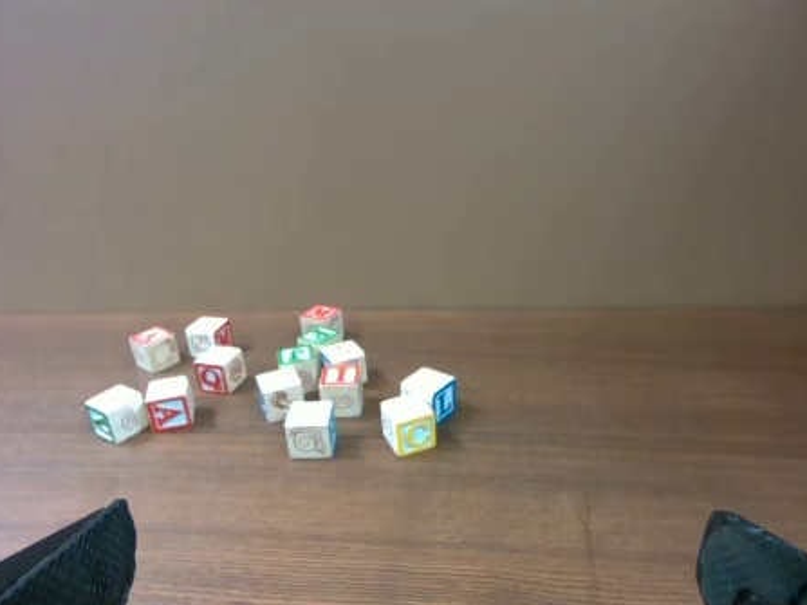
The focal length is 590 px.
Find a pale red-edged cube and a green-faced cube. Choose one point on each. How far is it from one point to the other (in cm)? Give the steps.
Pale red-edged cube: pixel (219, 363), depth ≈ 48.7 cm
Green-faced cube: pixel (296, 358), depth ≈ 48.5 cm
Difference across the image ≈ 6.6 cm
Depth difference = 48.7 − 48.5 = 0.2 cm
Straight-line distance = √(difference across the image² + depth difference²) = √(6.6² + 0.2²) = 6.6 cm
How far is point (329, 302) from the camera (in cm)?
65.0
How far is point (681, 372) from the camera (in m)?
0.493
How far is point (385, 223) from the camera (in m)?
0.605
